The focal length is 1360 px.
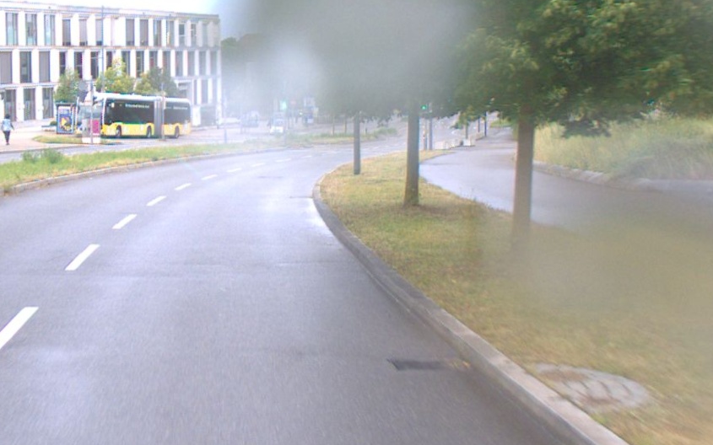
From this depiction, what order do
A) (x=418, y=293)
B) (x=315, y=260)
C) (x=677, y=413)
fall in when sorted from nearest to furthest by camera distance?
1. (x=677, y=413)
2. (x=418, y=293)
3. (x=315, y=260)

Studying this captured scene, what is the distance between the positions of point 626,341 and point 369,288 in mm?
4286

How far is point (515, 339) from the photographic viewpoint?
31.9ft

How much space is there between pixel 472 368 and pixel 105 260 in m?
7.29

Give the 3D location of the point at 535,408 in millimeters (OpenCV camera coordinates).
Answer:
(981, 975, 7802)

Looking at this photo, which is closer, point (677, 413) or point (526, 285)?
point (677, 413)

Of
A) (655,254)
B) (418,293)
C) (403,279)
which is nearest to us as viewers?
(418,293)

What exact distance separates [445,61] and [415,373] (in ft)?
15.2

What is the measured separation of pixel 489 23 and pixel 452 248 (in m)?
3.70

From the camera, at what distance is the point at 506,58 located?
461 inches

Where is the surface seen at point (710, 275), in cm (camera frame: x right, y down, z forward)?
(320, 44, 1291)

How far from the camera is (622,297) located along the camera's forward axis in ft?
38.3

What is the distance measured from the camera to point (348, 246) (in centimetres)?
1815

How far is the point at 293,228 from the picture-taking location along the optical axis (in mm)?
21010

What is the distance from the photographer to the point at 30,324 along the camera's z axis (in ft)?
34.7

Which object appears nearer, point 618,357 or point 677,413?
point 677,413

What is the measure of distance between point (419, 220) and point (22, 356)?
12.2 meters

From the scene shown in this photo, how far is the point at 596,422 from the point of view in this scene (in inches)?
275

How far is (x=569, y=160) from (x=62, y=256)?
22.1 m

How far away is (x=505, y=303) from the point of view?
11.4m

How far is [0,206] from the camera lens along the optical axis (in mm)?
24756

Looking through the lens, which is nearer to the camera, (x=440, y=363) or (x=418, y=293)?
(x=440, y=363)

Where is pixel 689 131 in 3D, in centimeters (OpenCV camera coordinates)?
(715, -190, 3032)
